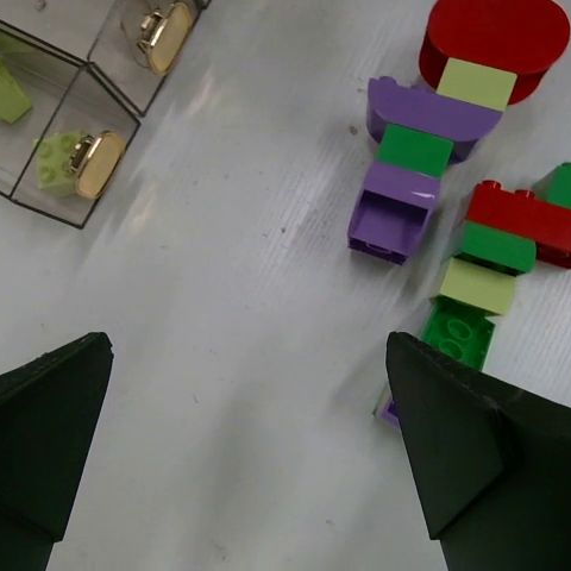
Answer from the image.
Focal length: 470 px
A person stands in front of the camera, facing it. Which of their hands, left or right, is farther from the green brick @ 416,151?
Answer:
right
Using top-left origin pixel coordinates, which of the purple brick @ 397,199 or the pale yellow-green brick @ 469,82 has the maximum vertical coordinate?
Answer:
the purple brick
